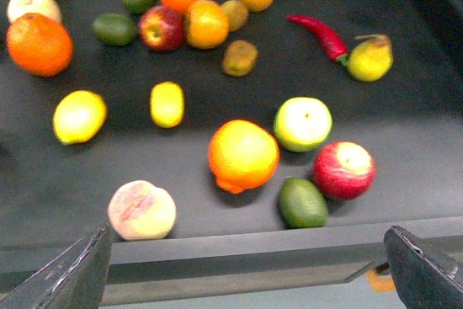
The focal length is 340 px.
To group a napkin with the lemon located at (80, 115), which side of the photo, left or right, should it be placed on?
Answer:
left
From the camera's viewpoint, should the lemon be moved left or right to close the sideways gap to the yellow-green apple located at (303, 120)?
Answer:
right
Suppose the yellow-green apple gets nudged to the left in the picture; would it end up more centred?
Answer:
yes
